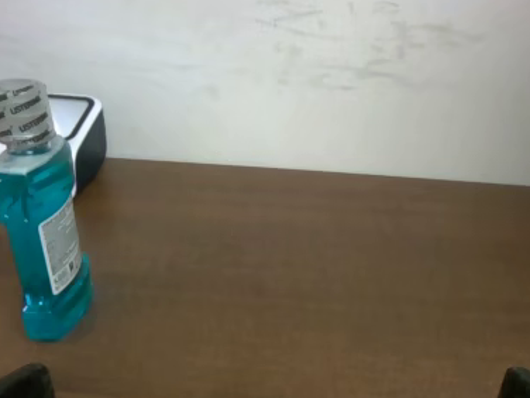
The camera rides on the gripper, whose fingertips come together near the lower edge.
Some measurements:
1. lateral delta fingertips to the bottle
Left: 14.6 centimeters.
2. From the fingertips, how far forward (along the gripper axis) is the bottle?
Roughly 18.4 centimeters.
